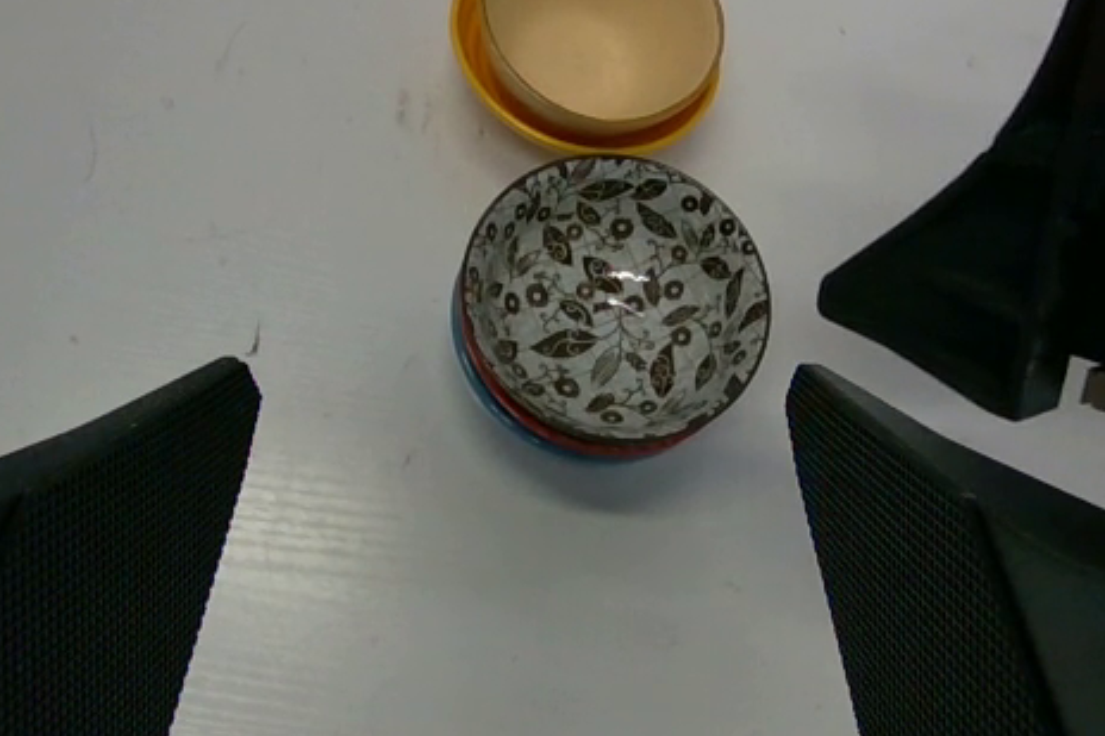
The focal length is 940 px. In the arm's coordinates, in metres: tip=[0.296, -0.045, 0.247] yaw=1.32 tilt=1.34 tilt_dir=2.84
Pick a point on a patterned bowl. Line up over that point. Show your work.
Patterned bowl: at (613, 277)
Spot straight below the gripper: (394, 576)
Gap right in the picture ~ 0.078 m
Gap up in the picture ~ 0.121 m
Picture right, in the arm's axes = (cos(yaw), sin(yaw)) = (cos(1.32), sin(1.32)) = (0.248, 0.969)
Picture up, in the arm's axes = (-sin(yaw), cos(yaw)) = (-0.969, 0.248)
Move = gap right * picture right + gap up * picture up = 0.078 * (0.248, 0.969) + 0.121 * (-0.969, 0.248) = (-0.098, 0.106) m
New position = tip + move = (0.296, -0.045) + (-0.098, 0.106) = (0.198, 0.061) m
Distance to move = sqrt((-0.098)**2 + 0.106**2) = 0.144 m
Lined up before the move (within 0.02 m)? 0.144 >= 0.02, so no
